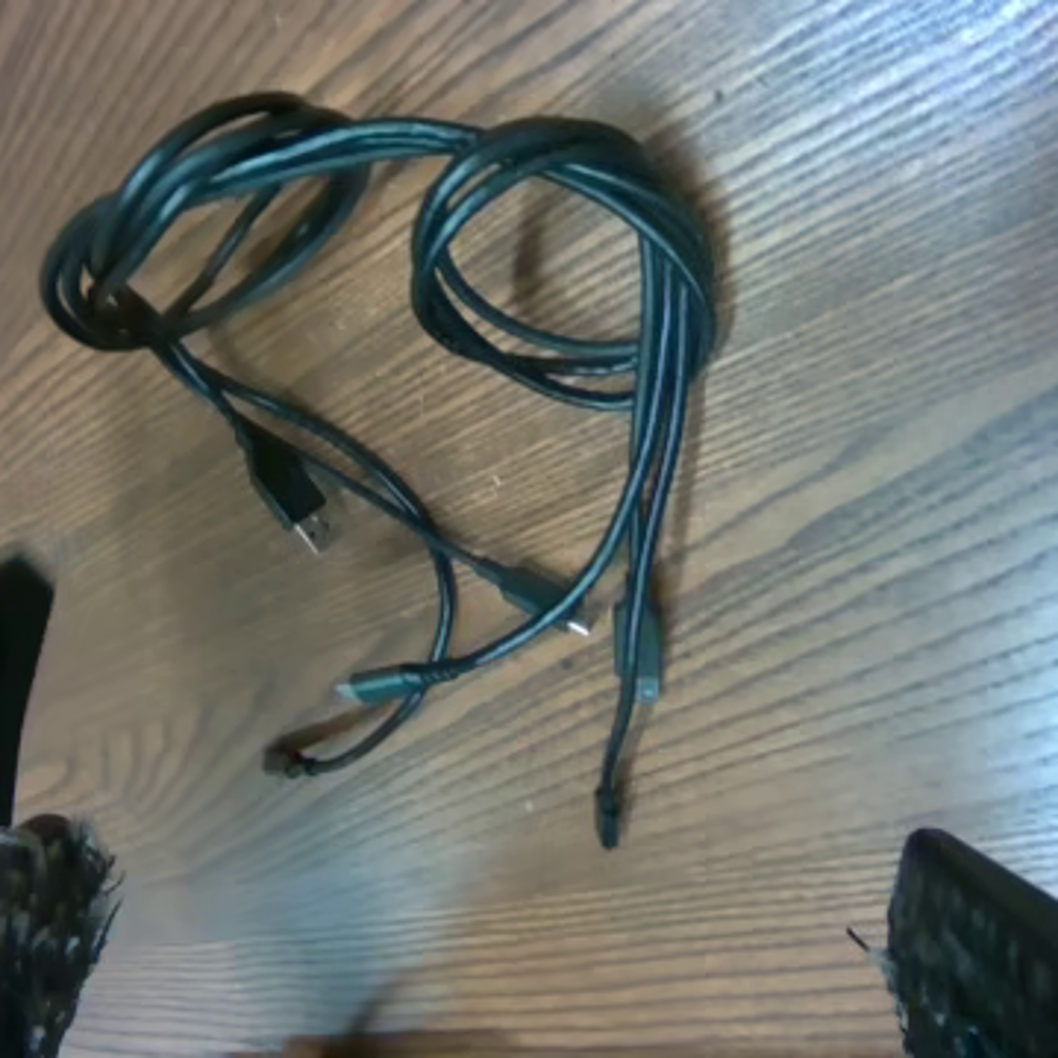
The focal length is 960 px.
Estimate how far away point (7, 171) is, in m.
0.346
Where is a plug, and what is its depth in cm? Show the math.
Position in the image: (286, 486)
Edges: (241, 438), (328, 525)
Apparent span = √((328 − 241)² + (525 − 438)²) = 123 px
Actual span ≈ 4.2 cm
Distance from the camera = focal length × actual span ÷ apparent span = 960 × 4.2 ÷ 123 = 32.8 cm
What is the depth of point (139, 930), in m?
0.529
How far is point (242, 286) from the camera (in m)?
0.309
